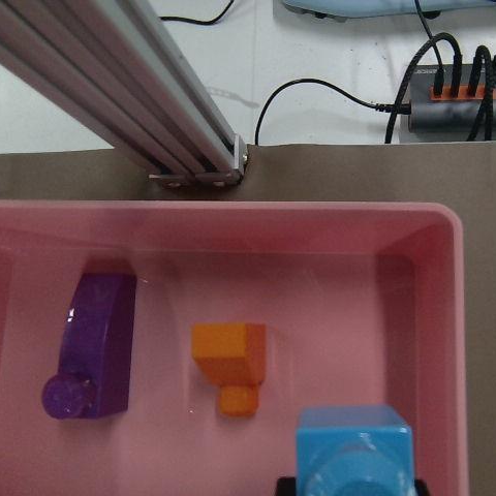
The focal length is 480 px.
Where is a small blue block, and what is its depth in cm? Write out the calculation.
Position in the image: (352, 450)
Endpoints: (297, 450), (412, 450)
Apparent size = 412 − 297 = 115 px
Real size ≈ 3.6 cm
Distance = focal length × real size / apparent size = 480 × 3.6 / 115 = 15.0 cm
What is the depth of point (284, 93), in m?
0.481
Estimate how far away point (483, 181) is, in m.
0.337
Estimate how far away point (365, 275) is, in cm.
33.3
